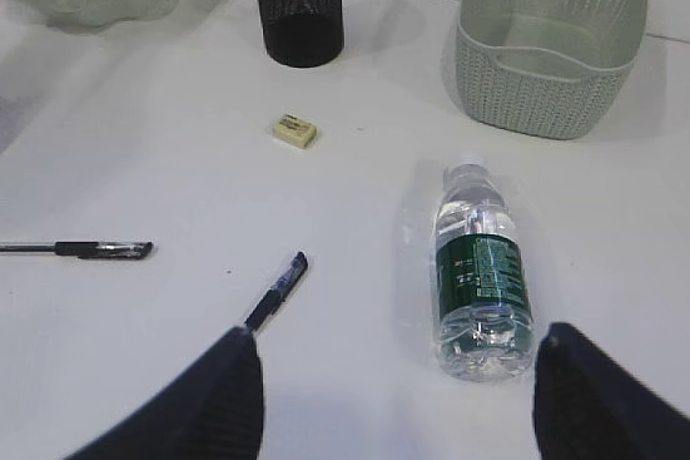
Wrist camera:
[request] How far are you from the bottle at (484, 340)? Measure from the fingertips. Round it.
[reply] Close to 10 inches.
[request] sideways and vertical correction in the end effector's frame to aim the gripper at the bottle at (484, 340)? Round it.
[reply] You'd move 2 inches right and 6 inches down.
